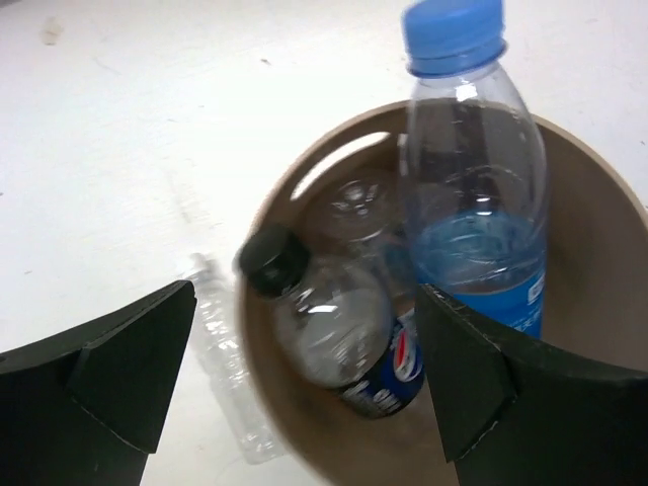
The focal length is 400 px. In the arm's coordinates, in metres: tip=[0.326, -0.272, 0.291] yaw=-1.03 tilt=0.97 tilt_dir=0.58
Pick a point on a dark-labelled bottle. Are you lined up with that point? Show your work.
Dark-labelled bottle: pixel (344, 324)
Going straight down, the gripper lands at: (308, 289)
Gap right in the picture ~ 0.016 m
Gap up in the picture ~ -0.016 m
Picture right, in the arm's axes = (cos(yaw), sin(yaw)) = (cos(-1.03), sin(-1.03)) = (0.515, -0.857)
Picture up, in the arm's axes = (-sin(yaw), cos(yaw)) = (0.857, 0.515)
Move = gap right * picture right + gap up * picture up = 0.016 * (0.515, -0.857) + (-0.016) * (0.857, 0.515) = (-0.005, -0.022) m
Target = tip + move = (0.326, -0.272) + (-0.005, -0.022) = (0.321, -0.294) m
Length of the move = sqrt((-0.005)**2 + (-0.022)**2) = 0.023 m
Lined up (within 0.02 m)? 0.023 >= 0.02, so no
